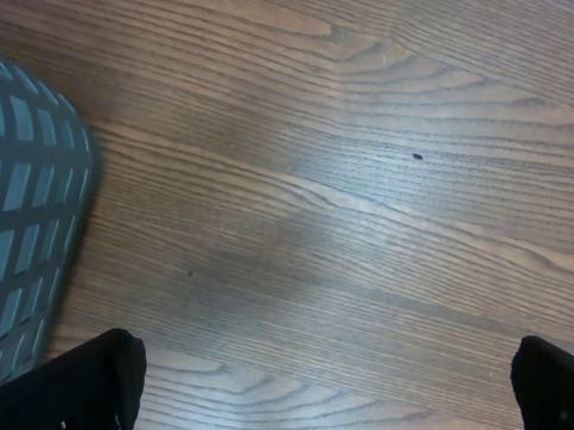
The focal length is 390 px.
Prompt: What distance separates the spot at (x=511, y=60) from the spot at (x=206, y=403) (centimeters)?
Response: 37.7 cm.

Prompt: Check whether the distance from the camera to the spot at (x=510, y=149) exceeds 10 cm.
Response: Yes.

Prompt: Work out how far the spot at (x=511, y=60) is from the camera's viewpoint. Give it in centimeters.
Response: 30.1 cm.

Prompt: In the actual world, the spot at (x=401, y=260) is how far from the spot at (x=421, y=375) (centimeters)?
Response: 10.2 cm.

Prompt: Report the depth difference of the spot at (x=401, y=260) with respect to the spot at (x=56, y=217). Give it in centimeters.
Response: 7.3 cm.

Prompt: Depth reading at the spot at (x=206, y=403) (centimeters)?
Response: 32.4 cm.

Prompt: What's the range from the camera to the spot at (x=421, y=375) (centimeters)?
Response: 32.0 cm.

